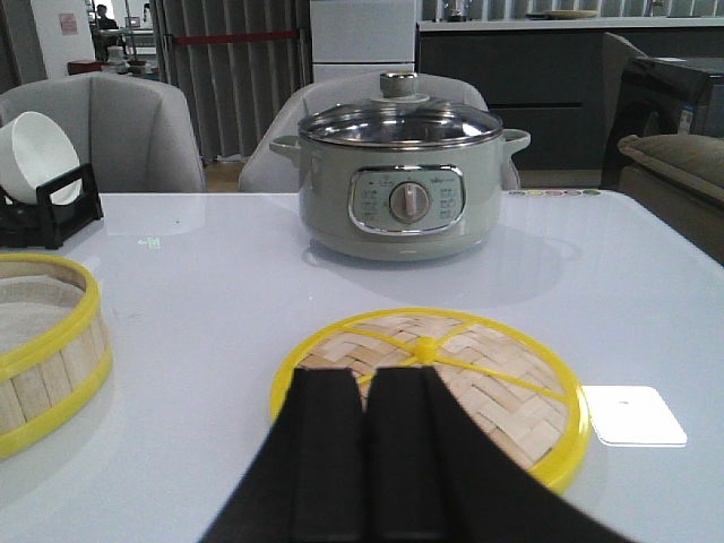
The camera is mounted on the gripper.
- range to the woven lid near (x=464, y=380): 14.7 inches
